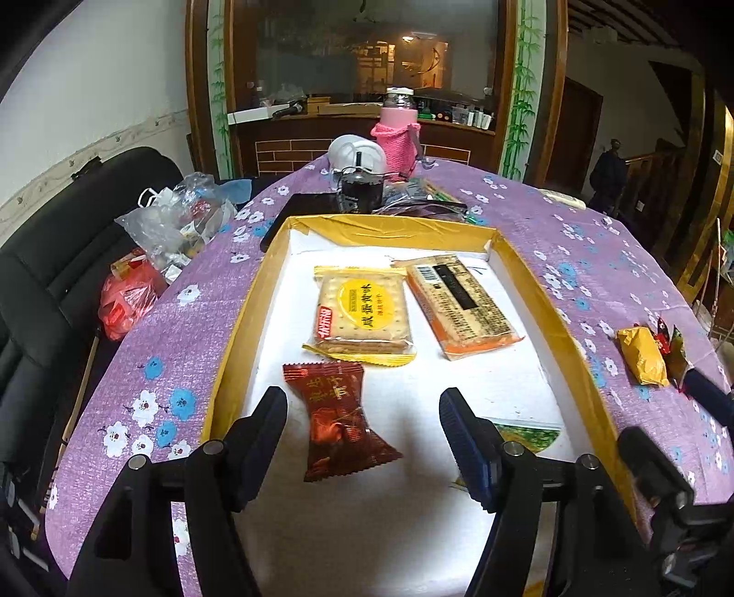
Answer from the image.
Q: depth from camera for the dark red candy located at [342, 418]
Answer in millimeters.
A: Around 136 millimeters.
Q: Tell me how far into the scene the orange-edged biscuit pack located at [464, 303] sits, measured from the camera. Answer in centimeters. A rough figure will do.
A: Close to 22 centimeters.
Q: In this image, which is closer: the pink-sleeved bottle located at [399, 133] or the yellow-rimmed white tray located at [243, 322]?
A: Looks like the yellow-rimmed white tray.
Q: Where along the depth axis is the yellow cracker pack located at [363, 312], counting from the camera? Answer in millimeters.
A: Estimated at 206 millimeters.
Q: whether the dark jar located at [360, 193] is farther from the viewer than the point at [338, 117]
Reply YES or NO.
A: NO.
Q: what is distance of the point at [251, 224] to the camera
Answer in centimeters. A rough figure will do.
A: About 33 centimeters.
